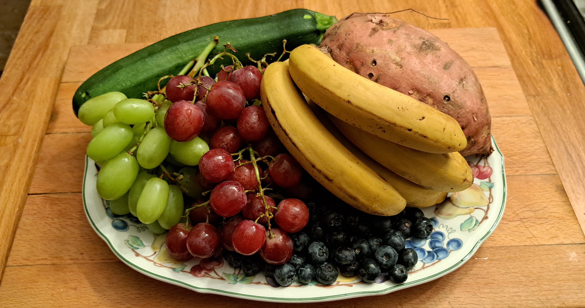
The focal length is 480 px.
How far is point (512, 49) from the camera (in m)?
0.534
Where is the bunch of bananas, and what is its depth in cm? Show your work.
Pixel: (363, 135)
Edges: (263, 78), (463, 189)
Apparent span = sqrt((463 - 263)^2 + (189 - 78)^2) = 229 px
Physical span ≈ 15.9 cm
Depth = focal length * physical span / apparent span = 480 * 15.9 / 229 = 33.3 cm
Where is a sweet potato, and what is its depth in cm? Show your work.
Pixel: (413, 69)
Edges: (339, 20), (490, 120)
Apparent span = sqrt((490 - 339)^2 + (120 - 20)^2) = 181 px
Physical span ≈ 13.7 cm
Depth = focal length * physical span / apparent span = 480 * 13.7 / 181 = 36.3 cm
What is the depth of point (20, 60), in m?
0.512
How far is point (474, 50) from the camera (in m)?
0.519
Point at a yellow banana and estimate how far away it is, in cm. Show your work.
Pixel: (373, 105)
Edges: (289, 62), (463, 149)
Apparent span = sqrt((463 - 289)^2 + (149 - 62)^2) = 195 px
Physical span ≈ 12.6 cm
Depth = focal length * physical span / apparent span = 480 * 12.6 / 195 = 31.0 cm
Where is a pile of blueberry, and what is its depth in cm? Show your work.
Pixel: (346, 246)
Edges: (232, 265), (432, 230)
Apparent span = sqrt((432 - 232)^2 + (265 - 230)^2) = 203 px
Physical span ≈ 14.7 cm
Depth = focal length * physical span / apparent span = 480 * 14.7 / 203 = 34.8 cm
